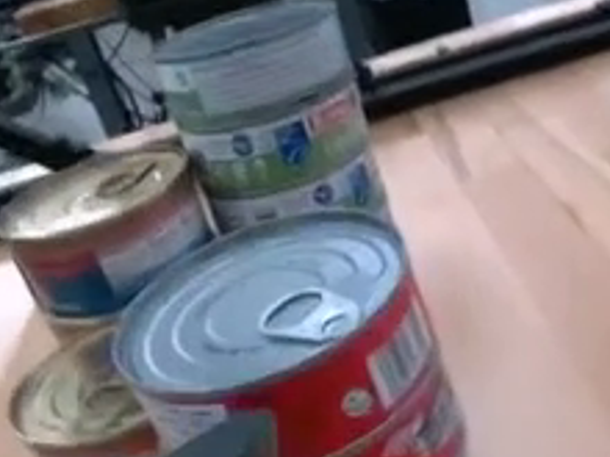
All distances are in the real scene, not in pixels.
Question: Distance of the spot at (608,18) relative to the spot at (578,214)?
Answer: 0.330 metres

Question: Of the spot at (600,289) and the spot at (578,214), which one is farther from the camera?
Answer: the spot at (578,214)

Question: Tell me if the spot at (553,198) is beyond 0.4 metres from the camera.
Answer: yes

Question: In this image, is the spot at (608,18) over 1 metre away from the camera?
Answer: no

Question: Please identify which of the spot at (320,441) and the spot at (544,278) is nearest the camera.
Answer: the spot at (320,441)

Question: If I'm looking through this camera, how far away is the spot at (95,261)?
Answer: 0.397 metres

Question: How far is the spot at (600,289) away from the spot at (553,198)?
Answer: 0.109 metres

